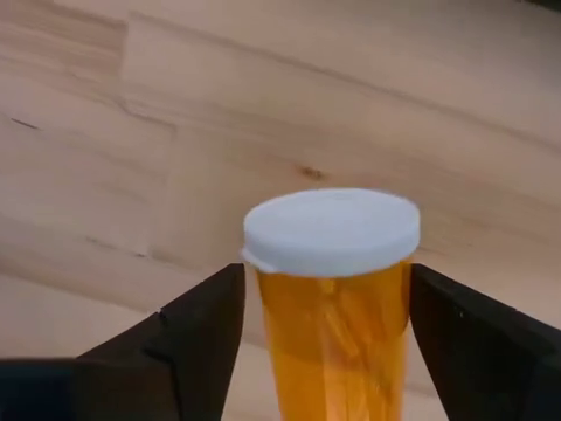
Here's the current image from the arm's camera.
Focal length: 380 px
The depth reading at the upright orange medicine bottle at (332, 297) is 3.6 inches.
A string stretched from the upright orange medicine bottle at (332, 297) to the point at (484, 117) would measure 3.1 inches.
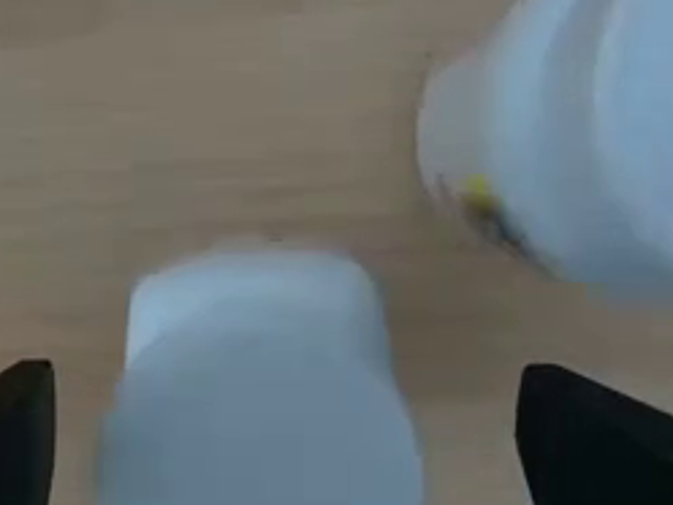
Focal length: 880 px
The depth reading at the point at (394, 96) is 7.2 inches.
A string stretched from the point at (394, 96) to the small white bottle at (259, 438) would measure 3.9 inches.
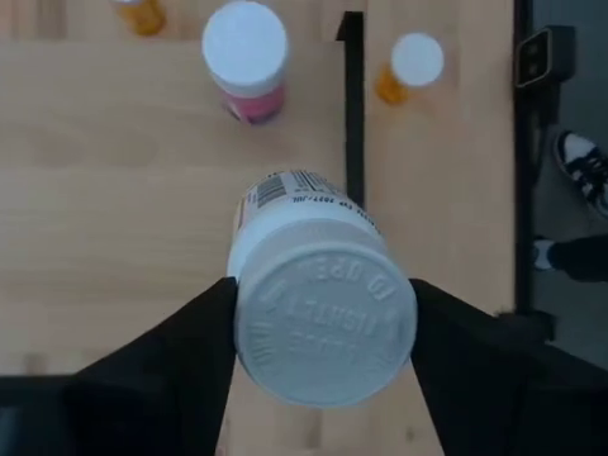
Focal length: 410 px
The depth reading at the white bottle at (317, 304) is 3.6 inches.
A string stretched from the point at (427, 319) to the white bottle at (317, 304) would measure 1.0 inches.
